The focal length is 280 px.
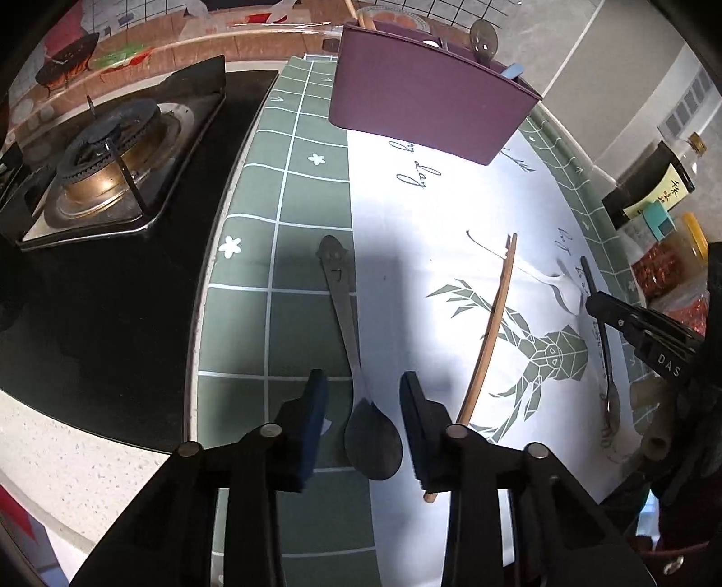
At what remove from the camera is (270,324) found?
14.0 cm

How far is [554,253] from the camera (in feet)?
0.740

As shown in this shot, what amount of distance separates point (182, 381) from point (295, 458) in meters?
0.085

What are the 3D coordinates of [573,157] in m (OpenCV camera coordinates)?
(0.336, -0.236, 0.297)

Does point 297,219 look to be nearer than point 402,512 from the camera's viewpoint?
No

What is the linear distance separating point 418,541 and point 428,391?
8.9cm

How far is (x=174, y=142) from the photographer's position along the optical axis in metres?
0.169

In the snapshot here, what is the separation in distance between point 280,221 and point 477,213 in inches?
6.35

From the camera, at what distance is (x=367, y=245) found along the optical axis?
6.86 inches

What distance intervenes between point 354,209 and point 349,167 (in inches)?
1.86

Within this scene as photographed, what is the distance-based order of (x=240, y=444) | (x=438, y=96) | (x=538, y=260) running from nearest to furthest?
(x=240, y=444), (x=438, y=96), (x=538, y=260)

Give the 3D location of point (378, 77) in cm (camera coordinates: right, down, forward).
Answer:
(1.3, -18.9, 17.3)

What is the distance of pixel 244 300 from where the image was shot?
14.0 cm

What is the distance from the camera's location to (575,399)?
0.166m

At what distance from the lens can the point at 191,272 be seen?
0.137 metres

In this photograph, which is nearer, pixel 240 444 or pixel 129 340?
pixel 240 444

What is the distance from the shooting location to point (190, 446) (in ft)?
0.215

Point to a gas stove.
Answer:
(113, 166)
